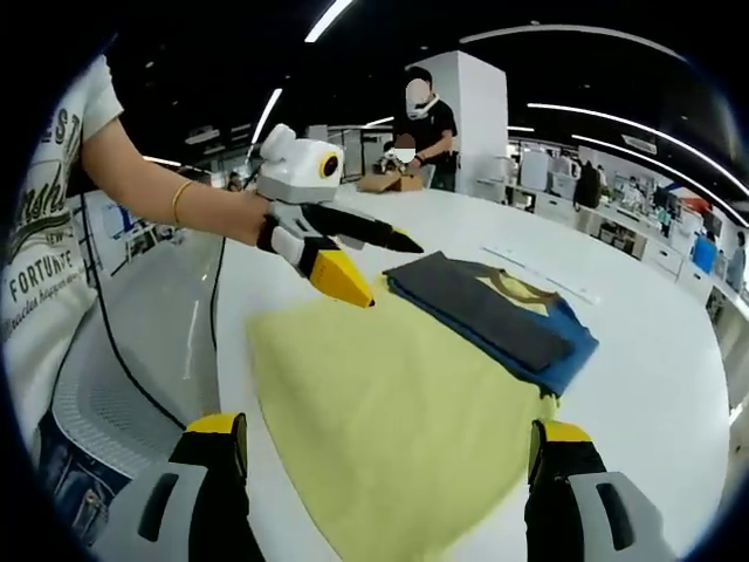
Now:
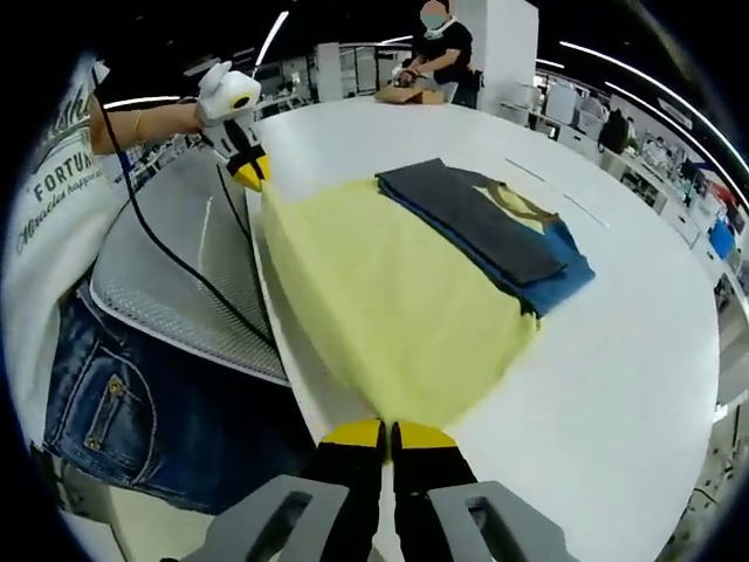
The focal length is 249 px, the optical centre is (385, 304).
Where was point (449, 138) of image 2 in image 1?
[428, 232]
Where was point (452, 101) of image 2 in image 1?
[430, 185]
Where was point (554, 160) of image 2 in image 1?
[535, 238]
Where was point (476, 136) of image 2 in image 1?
[455, 225]
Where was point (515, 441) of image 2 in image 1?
out of view
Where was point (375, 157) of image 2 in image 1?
hidden
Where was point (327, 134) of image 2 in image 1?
hidden
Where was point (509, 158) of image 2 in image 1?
[489, 247]
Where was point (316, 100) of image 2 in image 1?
hidden
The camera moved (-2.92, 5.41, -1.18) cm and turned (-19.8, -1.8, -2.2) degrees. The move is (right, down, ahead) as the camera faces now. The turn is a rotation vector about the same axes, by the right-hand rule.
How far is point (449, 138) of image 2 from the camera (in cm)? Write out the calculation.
Match in image 1: (428, 232)
Lens distortion: too large to triangulate
Estimated depth ≈ 54.4 cm
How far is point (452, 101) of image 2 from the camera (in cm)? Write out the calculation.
Match in image 1: (430, 185)
Lens distortion: too large to triangulate
Estimated depth ≈ 113.5 cm
